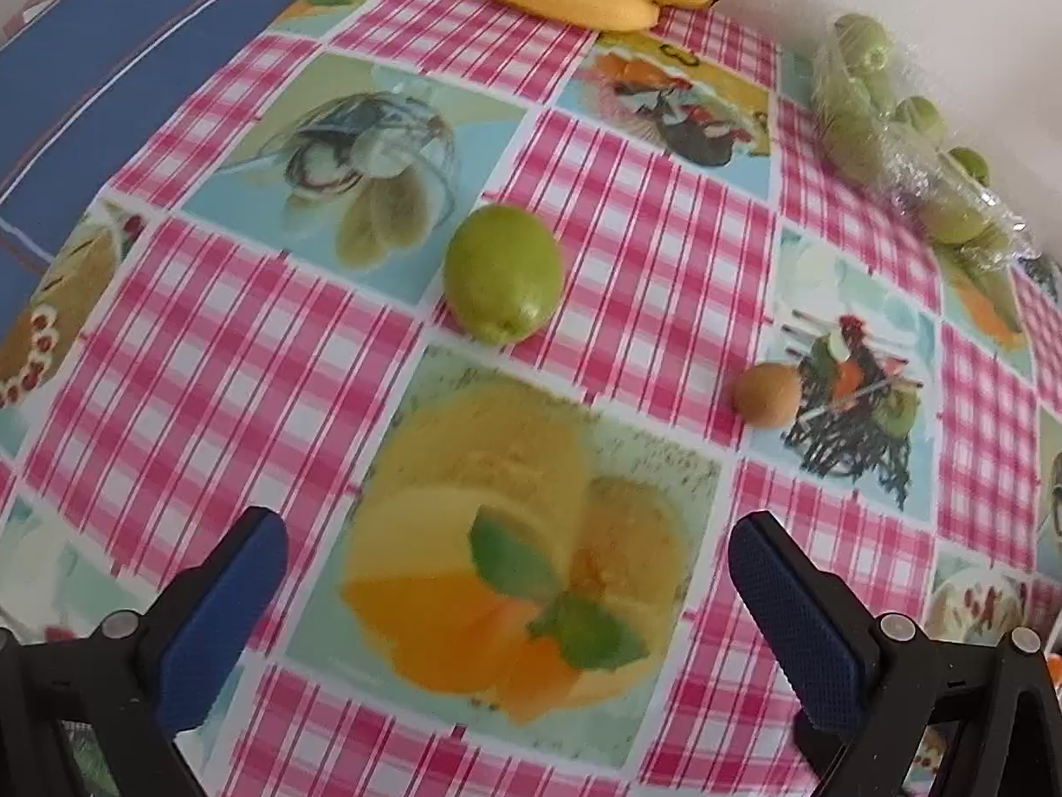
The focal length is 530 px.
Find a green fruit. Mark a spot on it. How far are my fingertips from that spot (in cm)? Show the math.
Where the fingertips would meet: at (503, 493), depth ≈ 13.1 cm
Green fruit: at (501, 271), depth ≈ 15.5 cm
Forward = object depth - fingertip depth = 15.5 - 13.1 = 2.4 cm
Right of the fingertips ≈ 0.0 cm
Down from the fingertips ≈ -5.9 cm
Straight-line distance = sqrt(forward^2 + right^2 + down^2) = sqrt(2.4^2 + 0.0^2 + (-5.9)^2) = 6.4 cm
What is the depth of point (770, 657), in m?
0.149
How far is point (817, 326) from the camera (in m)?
0.205
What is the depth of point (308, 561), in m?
0.144
